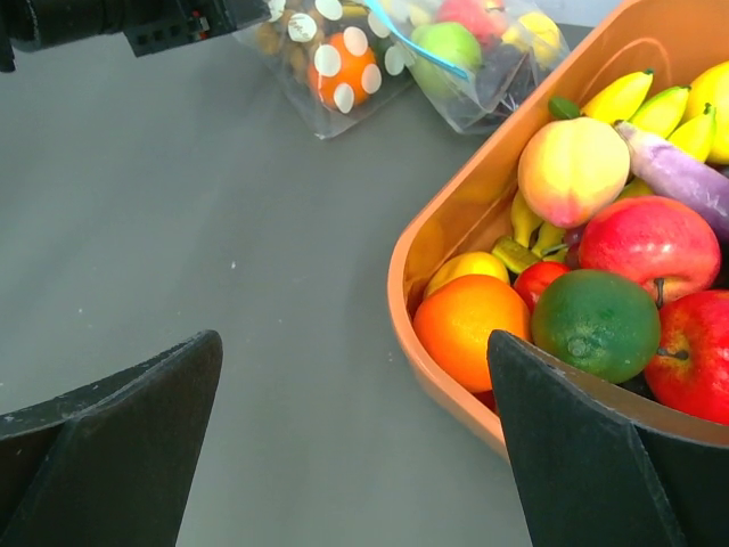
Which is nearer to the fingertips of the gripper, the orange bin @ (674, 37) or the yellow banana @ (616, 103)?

The yellow banana is the closer one.

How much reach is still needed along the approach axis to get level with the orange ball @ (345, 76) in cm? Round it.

Roughly 37 cm.

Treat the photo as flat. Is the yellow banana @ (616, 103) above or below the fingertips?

The yellow banana @ (616, 103) appears above the fingertips in the photo.

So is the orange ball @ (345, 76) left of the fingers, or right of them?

Pretty sure it's left.

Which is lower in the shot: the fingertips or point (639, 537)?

Point (639, 537) is lower in the shot.

